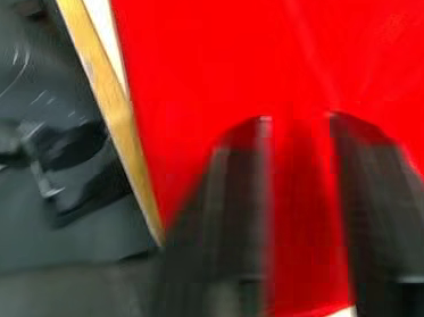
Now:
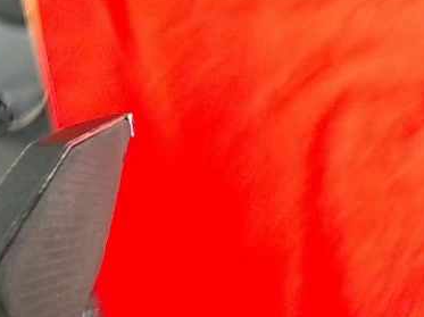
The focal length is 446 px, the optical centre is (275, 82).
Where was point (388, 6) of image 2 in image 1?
out of view
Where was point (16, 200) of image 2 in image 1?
on the gripper
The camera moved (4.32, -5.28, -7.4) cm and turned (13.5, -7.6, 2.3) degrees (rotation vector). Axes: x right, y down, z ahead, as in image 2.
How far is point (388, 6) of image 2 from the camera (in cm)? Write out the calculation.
In image 1: out of view, so can't triangulate
Depth by eye ≈ 27.4 cm
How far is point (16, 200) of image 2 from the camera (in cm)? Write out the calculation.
In image 1: it moves with the camera, so can't triangulate
Depth by eye ≈ 6.2 cm
